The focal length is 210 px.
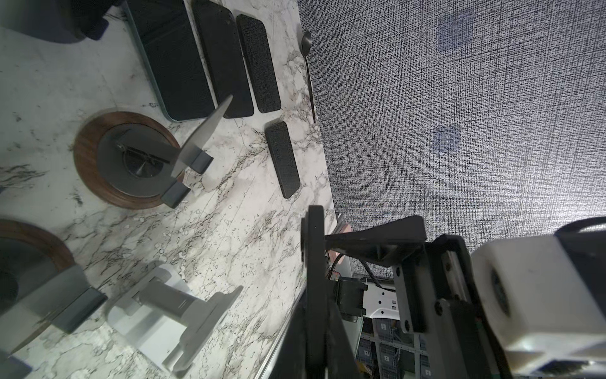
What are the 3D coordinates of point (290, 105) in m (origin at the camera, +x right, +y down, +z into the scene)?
(-0.047, -0.197, 0.496)

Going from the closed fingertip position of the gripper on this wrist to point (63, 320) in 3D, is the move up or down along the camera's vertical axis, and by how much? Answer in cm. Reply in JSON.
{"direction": "down", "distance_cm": 2.5}

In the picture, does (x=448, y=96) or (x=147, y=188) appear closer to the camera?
(x=147, y=188)

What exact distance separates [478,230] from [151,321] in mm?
789

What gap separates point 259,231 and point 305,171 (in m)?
0.216

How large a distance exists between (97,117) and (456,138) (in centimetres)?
70.1

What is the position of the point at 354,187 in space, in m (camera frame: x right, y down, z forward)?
(0.155, -0.023, 0.748)

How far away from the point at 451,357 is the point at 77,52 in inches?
14.16

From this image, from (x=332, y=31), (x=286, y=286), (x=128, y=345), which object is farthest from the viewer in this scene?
(x=332, y=31)

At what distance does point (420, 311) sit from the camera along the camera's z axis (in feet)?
0.552

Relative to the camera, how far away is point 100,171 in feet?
0.622

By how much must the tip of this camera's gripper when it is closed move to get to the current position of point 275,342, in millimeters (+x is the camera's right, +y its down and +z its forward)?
(-72, 225, 328)

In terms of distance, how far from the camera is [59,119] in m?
0.176

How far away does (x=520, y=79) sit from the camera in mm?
477

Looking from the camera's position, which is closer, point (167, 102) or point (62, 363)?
point (62, 363)

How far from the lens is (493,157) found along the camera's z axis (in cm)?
55.3

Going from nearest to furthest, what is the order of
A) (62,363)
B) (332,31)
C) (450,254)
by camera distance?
1. (450,254)
2. (62,363)
3. (332,31)

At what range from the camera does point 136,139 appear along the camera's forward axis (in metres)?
0.199

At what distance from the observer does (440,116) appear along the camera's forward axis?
1.853ft

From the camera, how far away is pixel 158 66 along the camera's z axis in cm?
23.6

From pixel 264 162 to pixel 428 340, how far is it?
34.4 centimetres

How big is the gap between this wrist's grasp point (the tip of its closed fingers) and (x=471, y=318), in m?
0.103

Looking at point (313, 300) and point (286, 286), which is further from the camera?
point (286, 286)

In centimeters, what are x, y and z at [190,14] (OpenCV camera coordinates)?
(-16.0, -22.2, 27.9)

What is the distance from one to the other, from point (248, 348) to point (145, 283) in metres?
0.226

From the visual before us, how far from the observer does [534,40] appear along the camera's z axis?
0.447m

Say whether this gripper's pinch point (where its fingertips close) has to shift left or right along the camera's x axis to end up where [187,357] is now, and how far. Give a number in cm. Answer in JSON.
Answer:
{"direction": "left", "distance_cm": 8.9}
